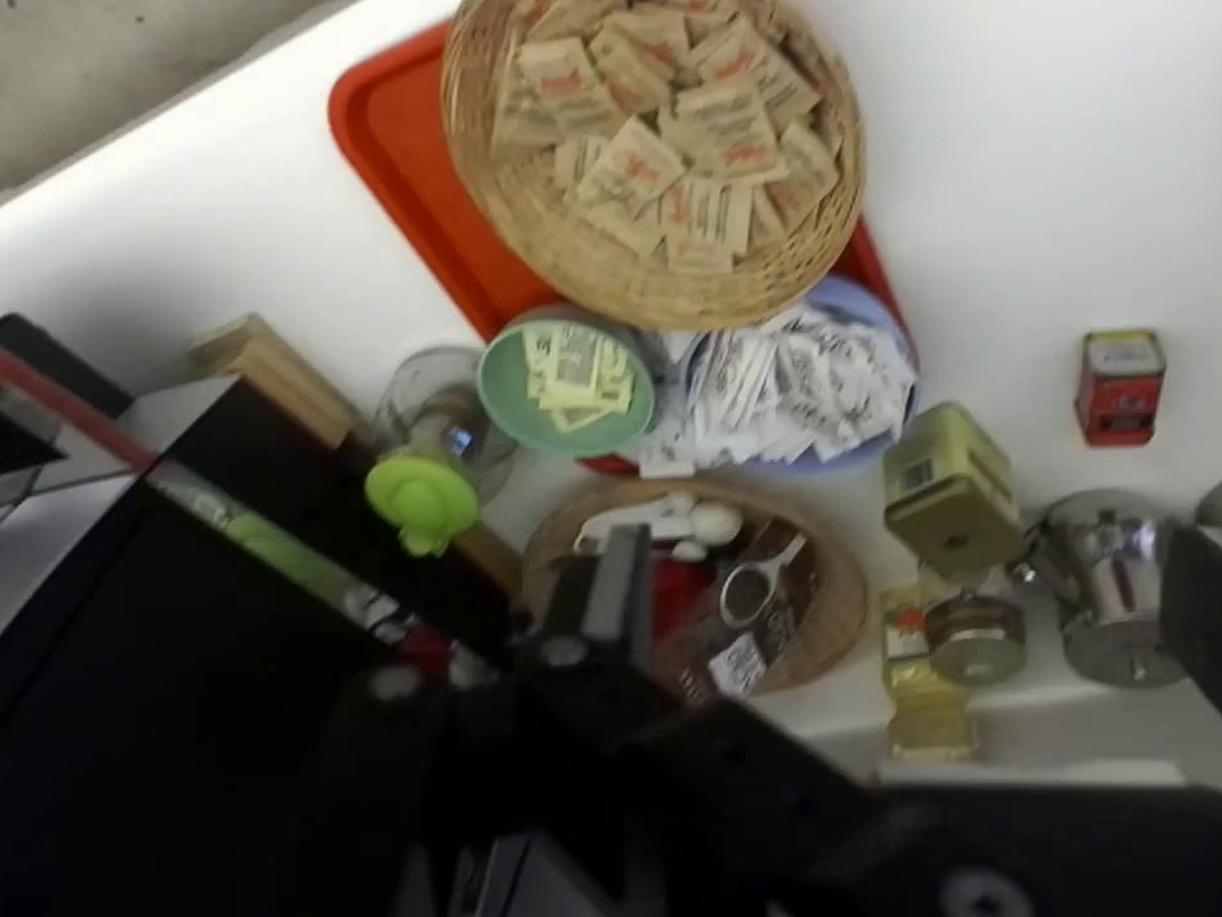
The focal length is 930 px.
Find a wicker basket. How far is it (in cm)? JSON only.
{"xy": [661, 274], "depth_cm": 58.5}
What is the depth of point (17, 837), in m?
0.468
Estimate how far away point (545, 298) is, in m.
0.662
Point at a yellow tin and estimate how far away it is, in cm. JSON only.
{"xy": [955, 498], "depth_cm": 62.8}
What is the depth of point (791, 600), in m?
0.779
